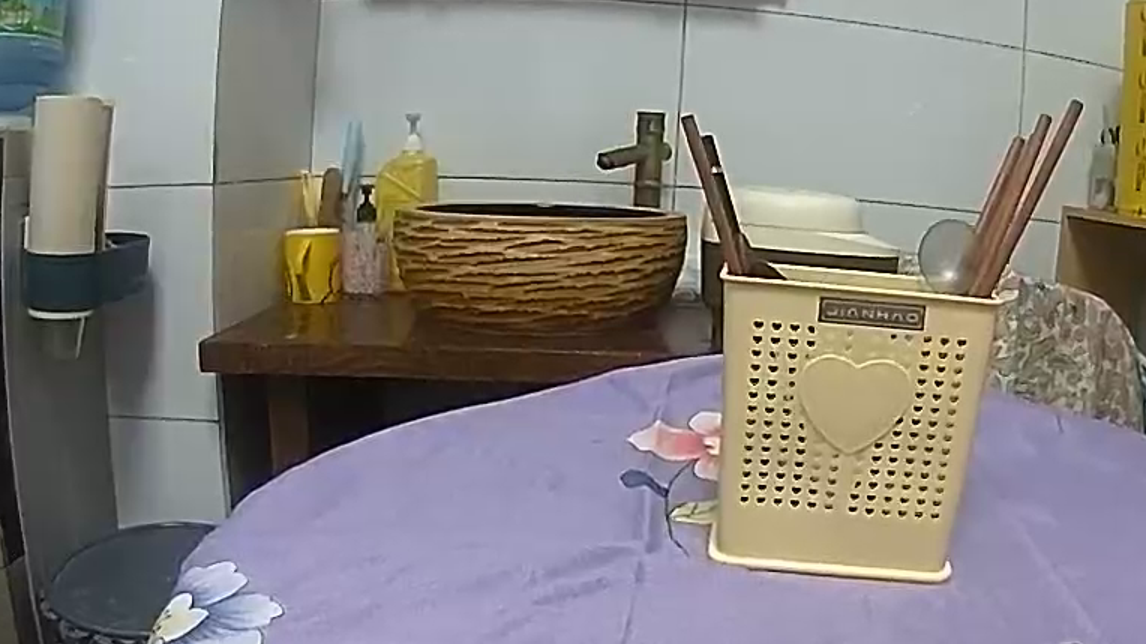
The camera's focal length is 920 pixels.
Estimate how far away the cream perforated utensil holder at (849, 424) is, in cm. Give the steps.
True size: about 13.0 cm
Opposite edges: (722, 411), (973, 436)
Size in pixels = sqrt((973 - 722)^2 + (436 - 411)^2) = 252 px
Depth = focal length * true size / size in pixels = 920 * 13.0 / 252 = 47.5 cm
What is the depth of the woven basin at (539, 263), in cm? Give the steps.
True size: about 14.3 cm
Opposite edges: (536, 329), (538, 206)
Size in pixels = sqrt((538 - 536)^2 + (329 - 206)^2) = 123 px
Depth = focal length * true size / size in pixels = 920 * 14.3 / 123 = 107.0 cm
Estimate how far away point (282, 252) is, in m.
1.27
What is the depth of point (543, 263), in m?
1.03
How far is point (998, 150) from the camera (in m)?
1.47
